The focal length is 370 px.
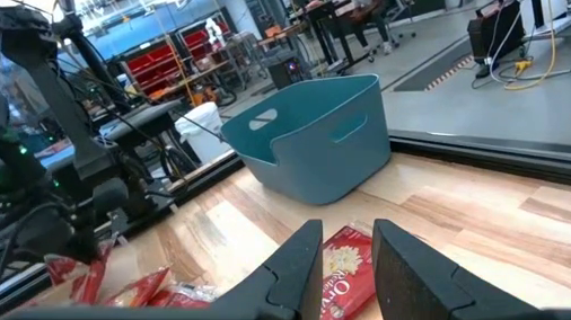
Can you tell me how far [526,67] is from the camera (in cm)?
244.6

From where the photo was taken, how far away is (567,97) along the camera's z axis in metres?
1.913

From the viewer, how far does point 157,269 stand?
535mm

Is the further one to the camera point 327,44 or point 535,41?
point 327,44

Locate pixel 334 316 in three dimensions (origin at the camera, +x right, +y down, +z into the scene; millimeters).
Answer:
(40, 128, 294)

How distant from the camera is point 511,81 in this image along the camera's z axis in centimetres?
237.9

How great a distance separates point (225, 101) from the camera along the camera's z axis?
15.380 feet

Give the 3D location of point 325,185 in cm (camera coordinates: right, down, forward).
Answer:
(5.4, 3.4, 48.3)

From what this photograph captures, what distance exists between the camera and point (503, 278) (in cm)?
26.3

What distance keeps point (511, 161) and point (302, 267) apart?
15.14 inches

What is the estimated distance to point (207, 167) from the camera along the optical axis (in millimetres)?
817

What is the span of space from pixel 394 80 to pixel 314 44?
1.323 m

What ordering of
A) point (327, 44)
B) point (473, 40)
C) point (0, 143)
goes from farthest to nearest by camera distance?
point (327, 44) > point (473, 40) > point (0, 143)

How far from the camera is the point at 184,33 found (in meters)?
4.620

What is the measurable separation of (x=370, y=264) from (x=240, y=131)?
0.399m

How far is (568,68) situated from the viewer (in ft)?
7.151

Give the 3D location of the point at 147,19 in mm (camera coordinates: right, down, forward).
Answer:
(-1633, -1668, 4538)

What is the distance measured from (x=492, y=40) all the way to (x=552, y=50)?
459mm

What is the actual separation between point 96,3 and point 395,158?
15.444 ft

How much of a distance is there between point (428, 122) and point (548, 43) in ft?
4.327

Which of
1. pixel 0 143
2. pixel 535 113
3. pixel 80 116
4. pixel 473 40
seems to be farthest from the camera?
pixel 473 40

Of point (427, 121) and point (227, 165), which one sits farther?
point (427, 121)

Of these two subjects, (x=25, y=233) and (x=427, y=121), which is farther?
(x=427, y=121)
